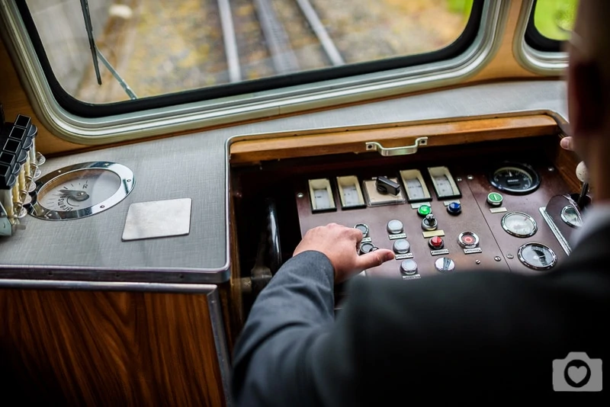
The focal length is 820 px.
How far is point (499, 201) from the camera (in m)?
1.740
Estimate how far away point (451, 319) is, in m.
1.052
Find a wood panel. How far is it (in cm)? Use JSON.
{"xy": [388, 137], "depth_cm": 179.5}
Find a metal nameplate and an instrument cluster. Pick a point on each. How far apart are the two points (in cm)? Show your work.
Metal nameplate: pixel (158, 219), depth ≈ 161.0 cm
Instrument cluster: pixel (445, 216), depth ≈ 172.2 cm
Gap in the image plane ≈ 58.6 cm
Depth gap = 172.2 - 161.0 = 11.2 cm
Total distance = √(gap in the image plane² + depth gap²) = √(58.6² + 11.2²) = 59.7 cm
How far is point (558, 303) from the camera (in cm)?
103.0
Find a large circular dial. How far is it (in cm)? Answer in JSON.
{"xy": [81, 190], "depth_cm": 171.7}
